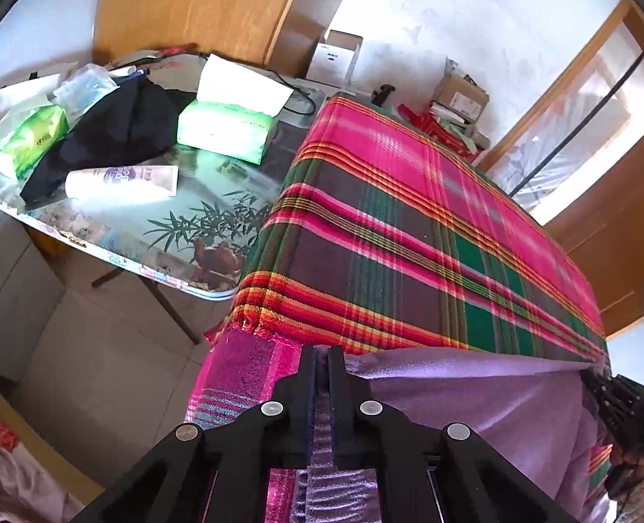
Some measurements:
- What's the camera's distance to pixel x=157, y=144? Round it. Spell it out.
- Twelve inches.
- What's the camera's distance to pixel x=455, y=119? Round it. Spell it out.
- Thirty-six inches.
- What's the camera's distance to pixel x=338, y=301? Round it. Spell it out.
- Six inches.
- What's the camera's distance to pixel x=415, y=95? Round it. Spell it out.
- Forty-two inches.
- What's the camera's distance to pixel x=433, y=258? Round it. Spell it out.
- Eight inches.
- What's the camera's distance to pixel x=203, y=311? Round it. Spell it out.
- Thirty-one inches.
